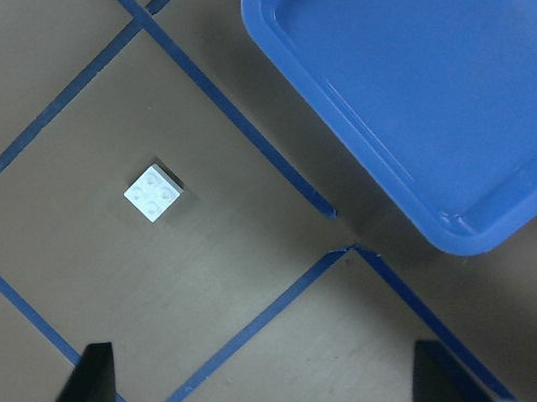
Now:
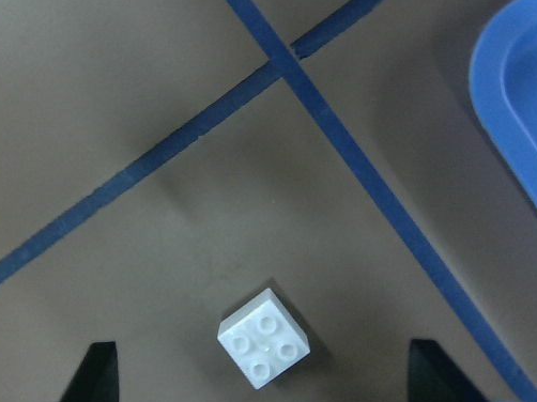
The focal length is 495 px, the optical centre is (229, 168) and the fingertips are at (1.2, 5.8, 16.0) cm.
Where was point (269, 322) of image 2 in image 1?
[152, 179]
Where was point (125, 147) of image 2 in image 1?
[51, 86]
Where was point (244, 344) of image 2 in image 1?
[140, 195]
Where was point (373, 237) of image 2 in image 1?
[214, 122]
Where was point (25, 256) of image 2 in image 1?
[0, 165]
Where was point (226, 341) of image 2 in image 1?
[129, 195]
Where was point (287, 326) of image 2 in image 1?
[163, 181]
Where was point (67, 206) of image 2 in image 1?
[21, 130]
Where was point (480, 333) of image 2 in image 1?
[287, 172]
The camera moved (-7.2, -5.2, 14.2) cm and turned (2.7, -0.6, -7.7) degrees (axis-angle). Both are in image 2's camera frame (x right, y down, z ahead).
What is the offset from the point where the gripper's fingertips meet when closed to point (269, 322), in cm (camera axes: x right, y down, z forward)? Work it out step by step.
Same point in image 1: (152, 179)
Lens distortion: small
Without the rotation = (152, 179) rotated by (-2.7, 0.6, 7.7) degrees = (155, 192)
Shift in y = 192 - 322 = -130 px
Pixels from centre = 192 - 168 = 24 px
Depth = (focal length * move down - pixels from centre * move ahead) / shift = (495 * (-5.2) - 24 * 14.2) / (-130) = (-2574 - 340.8) / (-130) = -2914.8 / (-130) = 22.4 cm
Right of the camera = (x - centre x) * depth / focal length = (269 - 229) * 22.4 / 495 = 1.8 cm
Down from the camera = (y - centre y) * depth / focal length = (322 - 168) * 22.4 / 495 = 7.0 cm
From the fingertips = (right, down, depth) - fingertips = (1.8, 7.0, 22.4) - (1.2, 5.8, 16.0) = (0.6, 1.2, 6.4) cm
Would the fingertips close on that exact spot? no
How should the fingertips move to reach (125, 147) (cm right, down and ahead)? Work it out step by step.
Same point in image 1: (51, 86)
Lens distortion: small
Without the rotation = (51, 86) rotated by (-2.7, 0.6, 7.7) degrees = (69, 88)
Shift in y = 88 - 147 = -59 px
Pixels from centre = 88 - 168 = -80 px
Depth = (focal length * move down - pixels from centre * move ahead) / shift = (495 * (-5.2) - (-80) * 14.2) / (-59) = (-2574 - (-1136)) / (-59) = -1438 / (-59) = 24.4 cm
Right of the camera = (x - centre x) * depth / focal length = (125 - 229) * 24.4 / 495 = -5.1 cm
Down from the camera = (y - centre y) * depth / focal length = (147 - 168) * 24.4 / 495 = -1.0 cm
From the fingertips = (right, down, depth) - fingertips = (-5.1, -1.0, 24.4) - (1.2, 5.8, 16.0) = (-6.3, -6.8, 8.4) cm
Would the fingertips close on that exact spot? no
